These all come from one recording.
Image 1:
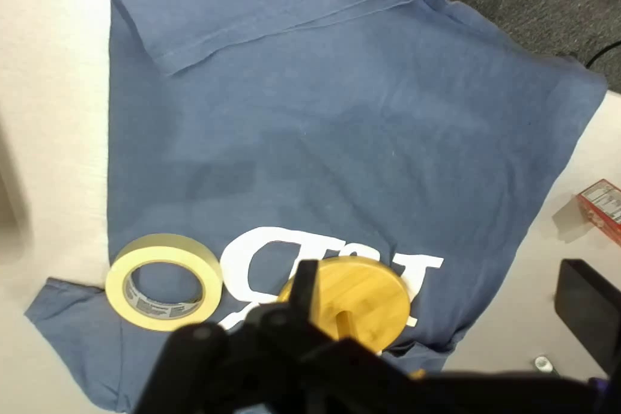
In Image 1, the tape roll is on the left.
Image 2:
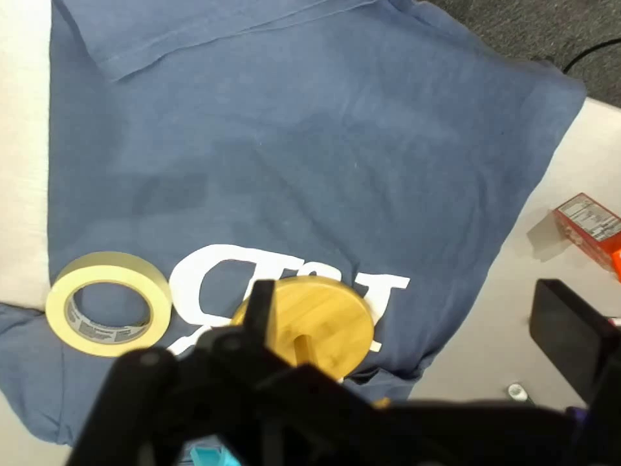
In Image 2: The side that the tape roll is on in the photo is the left.
